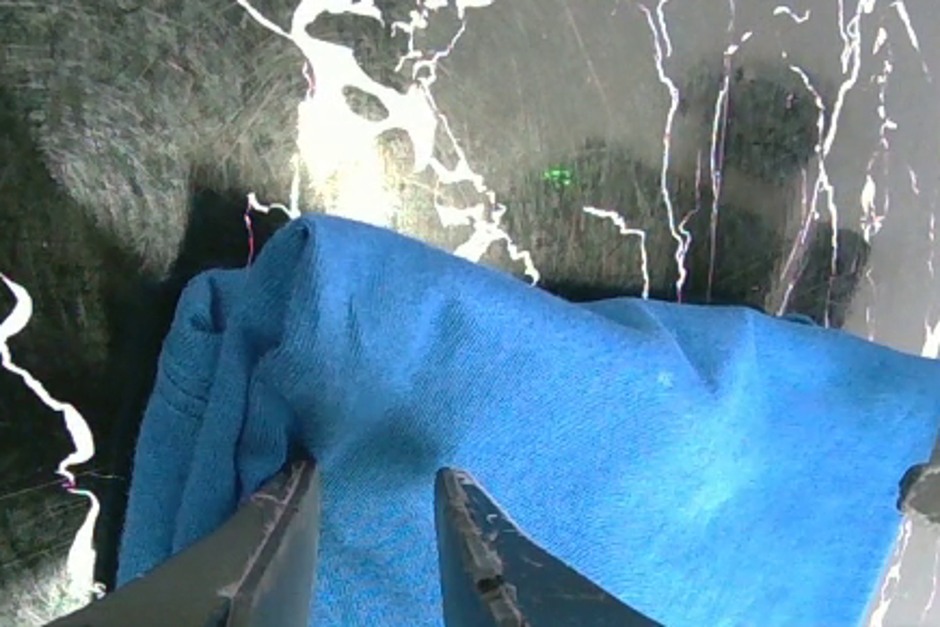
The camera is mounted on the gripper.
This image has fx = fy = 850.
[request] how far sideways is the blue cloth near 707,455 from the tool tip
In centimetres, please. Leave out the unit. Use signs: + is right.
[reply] 7
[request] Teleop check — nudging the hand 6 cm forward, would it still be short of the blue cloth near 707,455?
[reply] no
